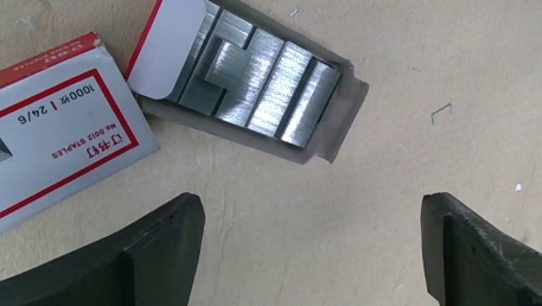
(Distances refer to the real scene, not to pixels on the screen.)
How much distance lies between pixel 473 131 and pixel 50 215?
0.195 meters

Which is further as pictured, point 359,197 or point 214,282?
point 359,197

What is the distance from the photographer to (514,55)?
0.248m

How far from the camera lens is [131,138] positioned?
160 millimetres

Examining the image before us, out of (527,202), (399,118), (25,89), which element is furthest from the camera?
(527,202)

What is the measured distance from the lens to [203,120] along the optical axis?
0.577 ft

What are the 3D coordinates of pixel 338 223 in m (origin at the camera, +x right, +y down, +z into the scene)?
(0.031, 0.032, 0.233)

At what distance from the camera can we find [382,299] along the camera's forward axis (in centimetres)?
26.7

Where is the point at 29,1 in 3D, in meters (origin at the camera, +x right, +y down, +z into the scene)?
(-0.067, -0.042, 0.150)

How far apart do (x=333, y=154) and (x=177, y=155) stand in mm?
62

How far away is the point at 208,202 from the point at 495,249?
12.3cm

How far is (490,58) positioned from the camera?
24.1 cm

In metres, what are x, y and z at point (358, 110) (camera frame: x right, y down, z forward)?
(0.036, -0.017, 0.203)

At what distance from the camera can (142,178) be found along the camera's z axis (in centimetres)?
18.4

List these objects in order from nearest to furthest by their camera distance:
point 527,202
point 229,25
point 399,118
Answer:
point 229,25 → point 399,118 → point 527,202

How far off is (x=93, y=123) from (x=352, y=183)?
0.384 ft

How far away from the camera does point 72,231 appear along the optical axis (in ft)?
0.592

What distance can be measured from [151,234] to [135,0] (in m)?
0.082

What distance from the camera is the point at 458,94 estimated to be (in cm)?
23.9

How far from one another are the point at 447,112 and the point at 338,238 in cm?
8.1

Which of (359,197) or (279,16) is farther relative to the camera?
(359,197)

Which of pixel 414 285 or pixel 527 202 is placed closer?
pixel 414 285

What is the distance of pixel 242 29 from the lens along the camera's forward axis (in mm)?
171
